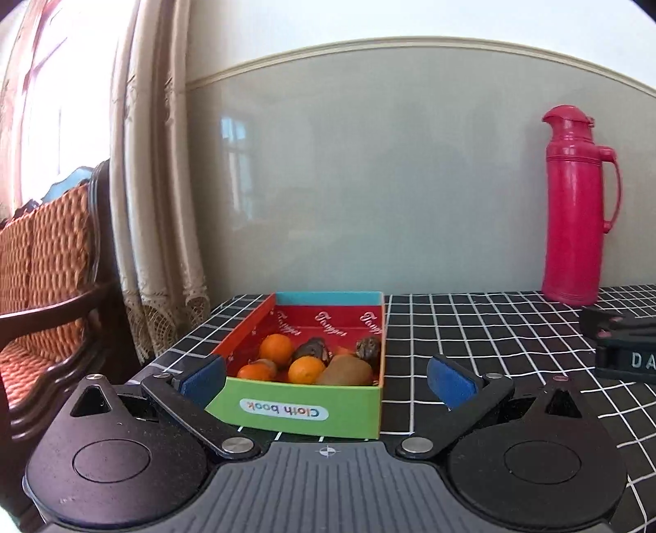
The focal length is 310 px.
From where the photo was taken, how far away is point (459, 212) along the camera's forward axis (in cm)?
57.6

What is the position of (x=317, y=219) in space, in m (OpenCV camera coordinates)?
(-0.022, -0.134, 0.648)

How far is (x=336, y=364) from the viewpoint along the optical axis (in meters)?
0.29

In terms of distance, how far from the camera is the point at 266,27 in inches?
21.33

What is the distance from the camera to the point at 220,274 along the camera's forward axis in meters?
0.74

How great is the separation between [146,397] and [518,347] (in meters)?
0.42

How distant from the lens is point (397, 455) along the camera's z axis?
0.193 ft

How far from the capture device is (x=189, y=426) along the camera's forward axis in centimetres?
6.5

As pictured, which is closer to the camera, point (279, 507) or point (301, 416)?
point (279, 507)

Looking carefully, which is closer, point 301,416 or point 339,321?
point 301,416

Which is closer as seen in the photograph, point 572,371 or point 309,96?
point 572,371

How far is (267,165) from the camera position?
0.64 m

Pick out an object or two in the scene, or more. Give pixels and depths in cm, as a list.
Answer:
- curtain [160,205]: 60.4 cm
- thermos [574,205]: 41.8 cm
- brown kiwi [349,370]: 27.6 cm
- colourful cardboard box [301,412]: 24.0 cm

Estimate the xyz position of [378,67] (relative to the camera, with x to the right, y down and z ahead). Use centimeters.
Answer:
(10.8, -45.7, 52.7)

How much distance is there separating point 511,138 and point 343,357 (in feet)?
1.86

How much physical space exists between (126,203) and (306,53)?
0.52 m

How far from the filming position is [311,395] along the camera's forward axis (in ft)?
0.76

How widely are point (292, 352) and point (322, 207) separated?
373 millimetres
